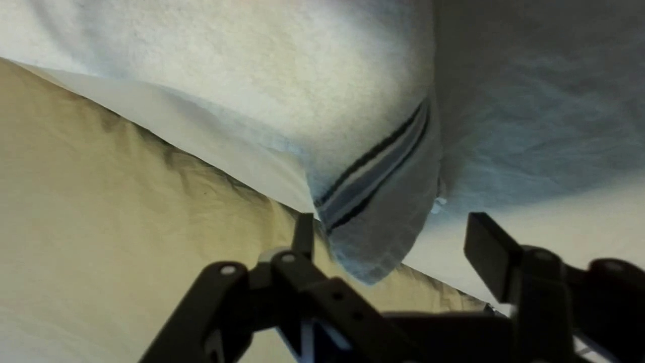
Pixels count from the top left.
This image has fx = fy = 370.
Operator: From where this photo was taken, how far away is the towel near (302, 75)? Give it in centimeters. Tell me briefly.
Robot: About 14.6 cm.
Operator: The spot at pixel (185, 244) is how far from the camera? Give it in centimeters. Tell me briefly.
Robot: That's 31.3 cm.
Operator: Guess how far the spot at pixel (226, 275) is from the lens. Give it in centimeters. Tell me briefly.
Robot: Looks like 10.9 cm.
Operator: hey which is further back, the spot at pixel (224, 55) or the spot at pixel (109, 124)
Tell me briefly.
Robot: The spot at pixel (109, 124) is further.
Operator: camera-to-spot at pixel (35, 174) minus camera-to-spot at pixel (429, 19)? Give it in centimeters. Tell me briefly.
Robot: Close to 16.7 cm.
Operator: At what distance from the camera does the spot at pixel (151, 268) appear? Give it in centimeters. Tell me briefly.
Robot: The camera is 31.4 cm from the spot at pixel (151, 268).
Operator: Kindly provide the distance between the towel near (302, 75) and the spot at pixel (185, 244). Give it in centimeters. Tell me briefly.
Robot: 22.0 cm
Operator: If I drew a straight line from the spot at pixel (226, 275) to the spot at pixel (35, 174), how long would it be? Give it in centimeters. Tell me briefly.
Robot: It comes to 26.7 cm.
